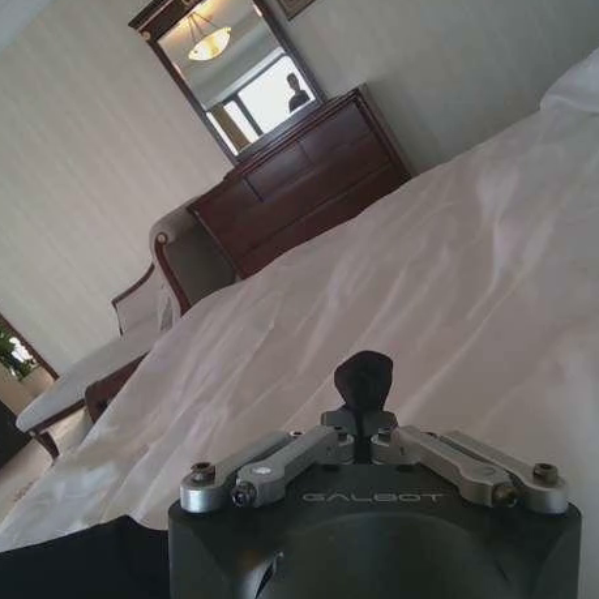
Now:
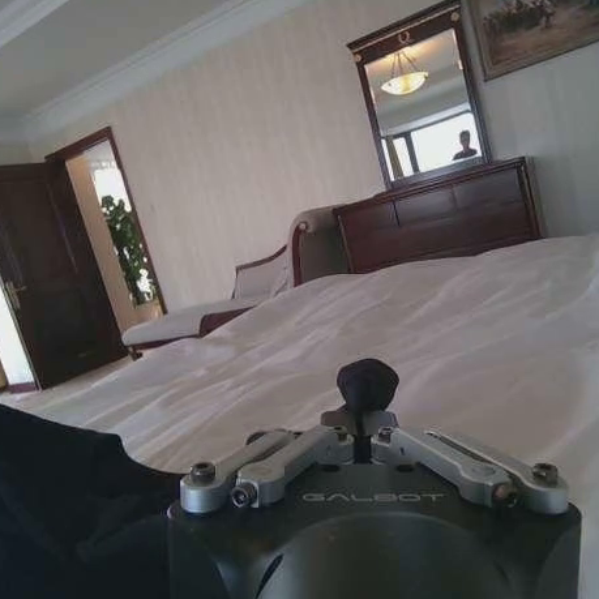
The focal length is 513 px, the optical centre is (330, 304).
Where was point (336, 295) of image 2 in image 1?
[217, 329]
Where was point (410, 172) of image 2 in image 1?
[253, 137]
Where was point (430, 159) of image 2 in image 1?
[268, 115]
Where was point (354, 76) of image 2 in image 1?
[150, 56]
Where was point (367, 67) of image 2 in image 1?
[161, 42]
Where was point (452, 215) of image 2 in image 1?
[310, 171]
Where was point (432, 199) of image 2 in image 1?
[283, 160]
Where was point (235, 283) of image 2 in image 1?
[118, 318]
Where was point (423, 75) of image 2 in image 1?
[225, 30]
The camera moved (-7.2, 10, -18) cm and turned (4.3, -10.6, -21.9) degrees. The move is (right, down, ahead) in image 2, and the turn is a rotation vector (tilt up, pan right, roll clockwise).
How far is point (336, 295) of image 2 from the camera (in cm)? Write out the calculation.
Same point in image 1: (217, 329)
Lens distortion: small
With the camera's turn undone = (217, 329) rotated by (-4.3, 10.6, 21.9) degrees = (303, 340)
Parallax in y = 340 - 295 = 45 px
Pixels from centre = 340 - 304 = 36 px
Depth = (focal length * move down - pixels from centre * move ahead) / parallax = (513 * 10 - 36 * (-18)) / 45 = (5130 - (-648)) / 45 = 5778 / 45 = 128.4 cm
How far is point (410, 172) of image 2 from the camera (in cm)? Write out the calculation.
Same point in image 1: (253, 137)
Lens distortion: small
With the camera's turn undone = (253, 137) rotated by (-4.3, 10.6, 21.9) degrees = (406, 179)
Parallax in y = 179 - 172 = 7 px, too small to triangulate
Estimated depth ~ 334.8 cm
